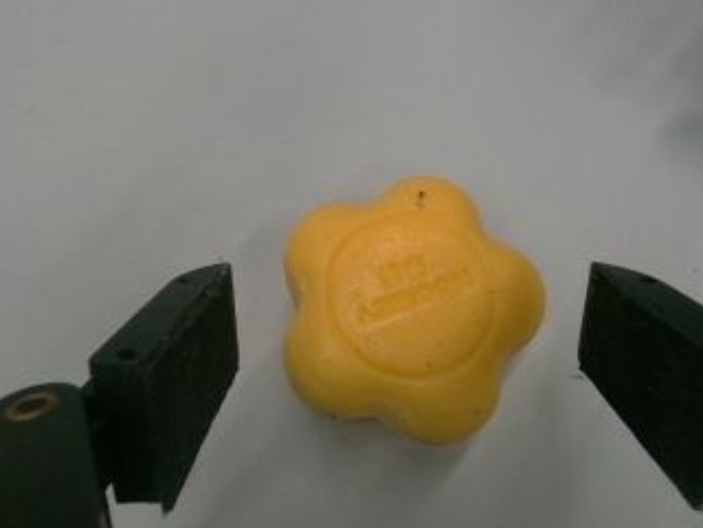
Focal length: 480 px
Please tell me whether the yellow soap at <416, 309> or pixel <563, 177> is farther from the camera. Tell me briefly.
Pixel <563, 177> is the more distant one.
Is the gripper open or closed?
open
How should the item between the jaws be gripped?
gently, across its opposite sides
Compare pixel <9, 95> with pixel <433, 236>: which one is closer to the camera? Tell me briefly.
Pixel <433, 236>.
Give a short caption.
Yellow flower-shaped object between black gripper jaws
